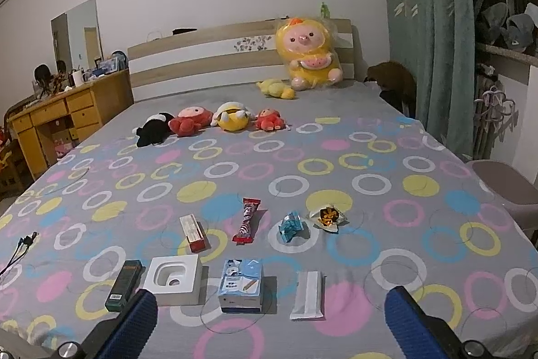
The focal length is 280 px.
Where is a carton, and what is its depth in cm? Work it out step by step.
Location: (241, 292)
Opposite edges: (219, 285), (261, 286)
Span in the image = √((261 - 219)² + (286 - 285)²) = 42 px
Real span ≈ 6.4 cm
Distance from the camera = focal length × real span / span in the image = 280 × 6.4 / 42 = 42.7 cm
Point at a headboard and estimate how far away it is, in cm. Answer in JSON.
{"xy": [204, 52], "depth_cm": 182.1}
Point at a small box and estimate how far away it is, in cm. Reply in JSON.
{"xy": [194, 233], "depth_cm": 56.0}
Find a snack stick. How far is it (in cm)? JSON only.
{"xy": [247, 220], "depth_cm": 57.8}
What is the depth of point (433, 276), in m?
0.430
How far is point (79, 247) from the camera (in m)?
0.578
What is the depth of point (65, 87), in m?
1.814
